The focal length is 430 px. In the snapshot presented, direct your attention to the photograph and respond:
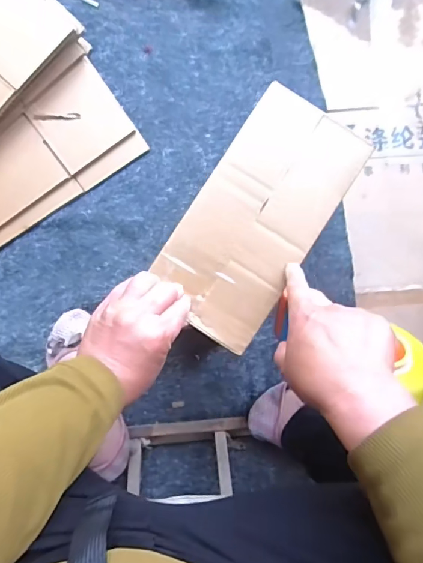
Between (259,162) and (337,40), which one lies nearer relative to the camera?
(259,162)

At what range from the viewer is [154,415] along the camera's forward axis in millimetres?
669

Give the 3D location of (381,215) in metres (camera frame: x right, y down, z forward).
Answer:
(0.279, -0.108, 0.709)

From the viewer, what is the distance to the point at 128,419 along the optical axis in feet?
2.180

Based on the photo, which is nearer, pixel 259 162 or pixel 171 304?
pixel 171 304

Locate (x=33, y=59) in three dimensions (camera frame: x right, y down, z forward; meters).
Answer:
(-0.254, -0.319, 0.618)

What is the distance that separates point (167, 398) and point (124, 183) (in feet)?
1.126

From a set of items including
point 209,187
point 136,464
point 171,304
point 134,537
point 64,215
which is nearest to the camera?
point 134,537

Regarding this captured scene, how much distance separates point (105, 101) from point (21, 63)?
0.124 meters

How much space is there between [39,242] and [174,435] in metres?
0.368

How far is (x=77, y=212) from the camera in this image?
2.224 ft

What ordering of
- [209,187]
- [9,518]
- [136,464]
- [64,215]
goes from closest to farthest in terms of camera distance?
[9,518]
[209,187]
[136,464]
[64,215]

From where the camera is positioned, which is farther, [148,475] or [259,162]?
[148,475]

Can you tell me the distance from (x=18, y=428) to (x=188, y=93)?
1.876ft

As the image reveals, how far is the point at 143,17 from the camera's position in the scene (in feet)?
2.298

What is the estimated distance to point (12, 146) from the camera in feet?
2.205

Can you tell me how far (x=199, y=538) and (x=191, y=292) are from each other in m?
0.220

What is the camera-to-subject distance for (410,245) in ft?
2.341

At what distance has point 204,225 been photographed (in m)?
0.449

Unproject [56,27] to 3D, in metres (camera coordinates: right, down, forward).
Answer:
(-0.224, -0.368, 0.624)

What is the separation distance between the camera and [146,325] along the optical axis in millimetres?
367

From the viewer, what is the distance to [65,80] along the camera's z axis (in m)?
0.668

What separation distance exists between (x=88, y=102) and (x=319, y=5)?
418 millimetres
